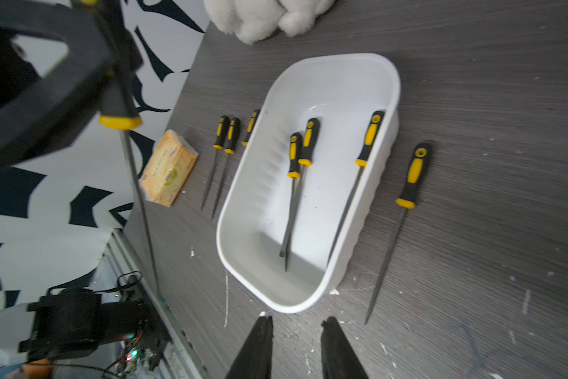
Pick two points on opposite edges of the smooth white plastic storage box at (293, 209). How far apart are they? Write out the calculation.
Physical size ~ 24.5 cm
Edges: (260, 299), (351, 54)
Size in pixels = sqrt((351 - 260)**2 + (299 - 54)**2) = 261 px
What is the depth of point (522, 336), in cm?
16.0
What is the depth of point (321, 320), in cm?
24.5
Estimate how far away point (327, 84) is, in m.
0.27
